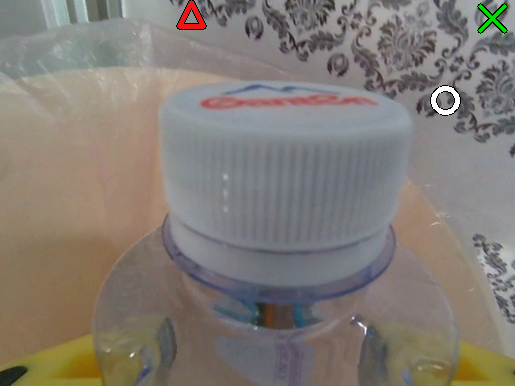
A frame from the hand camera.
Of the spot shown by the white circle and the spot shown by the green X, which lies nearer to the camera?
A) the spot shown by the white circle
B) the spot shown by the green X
B)
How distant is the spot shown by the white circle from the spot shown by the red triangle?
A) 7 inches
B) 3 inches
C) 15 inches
A)
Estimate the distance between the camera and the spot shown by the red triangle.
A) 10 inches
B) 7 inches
A)
